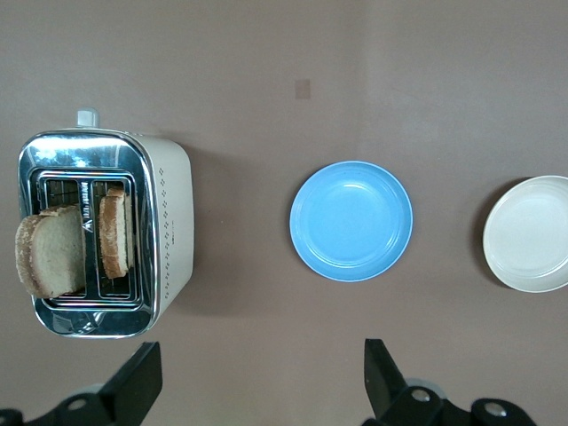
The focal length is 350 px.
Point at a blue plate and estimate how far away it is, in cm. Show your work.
Location: (351, 210)
Endpoints: (290, 220), (412, 220)
Span in the image = 412 - 290 = 122 px
True span ≈ 19.7 cm
Distance from the camera = focal length * true span / span in the image = 350 * 19.7 / 122 = 56.5 cm
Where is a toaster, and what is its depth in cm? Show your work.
Location: (67, 166)
Endpoints: (102, 129), (113, 337)
Span in the image = sqrt((113 - 102)^2 + (337 - 129)^2) = 208 px
True span ≈ 24.4 cm
Distance from the camera = focal length * true span / span in the image = 350 * 24.4 / 208 = 41.1 cm
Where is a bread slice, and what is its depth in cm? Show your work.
Location: (50, 243)
Endpoints: (46, 210), (54, 296)
Span in the image = sqrt((54 - 46)^2 + (296 - 210)^2) = 86 px
True span ≈ 9.6 cm
Distance from the camera = focal length * true span / span in the image = 350 * 9.6 / 86 = 39.1 cm
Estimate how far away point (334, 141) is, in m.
0.555
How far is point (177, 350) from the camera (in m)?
0.610
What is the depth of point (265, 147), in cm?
55.5
